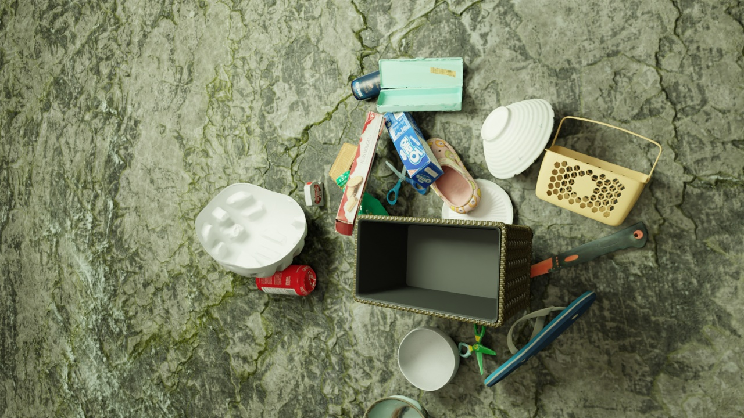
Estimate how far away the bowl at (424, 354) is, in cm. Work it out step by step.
Opposite edges: (428, 326), (428, 391)
Physical size across the line of sight ~ 14.0 cm
Size in the image = 391 - 326 = 65 px
Focal length ~ 530 px
Depth = focal length * physical size / size in the image = 530 * 14.0 / 65 = 114.2 cm
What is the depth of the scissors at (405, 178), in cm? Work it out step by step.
Opposite edges: (390, 162), (390, 205)
Physical size across the line of sight ~ 9.8 cm
Size in the image = 205 - 162 = 43 px
Depth = focal length * physical size / size in the image = 530 * 9.8 / 43 = 120.8 cm
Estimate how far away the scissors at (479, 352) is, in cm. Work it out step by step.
Opposite edges: (485, 326), (460, 357)
Physical size across the line of sight ~ 8.2 cm
Size in the image = sqrt((485 - 460)**2 + (357 - 326)**2) = 40 px
Depth = focal length * physical size / size in the image = 530 * 8.2 / 40 = 108.7 cm
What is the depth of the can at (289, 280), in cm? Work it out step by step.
Opposite edges: (255, 280), (316, 280)
Physical size across the line of sight ~ 15.3 cm
Size in the image = 316 - 255 = 61 px
Depth = focal length * physical size / size in the image = 530 * 15.3 / 61 = 132.9 cm
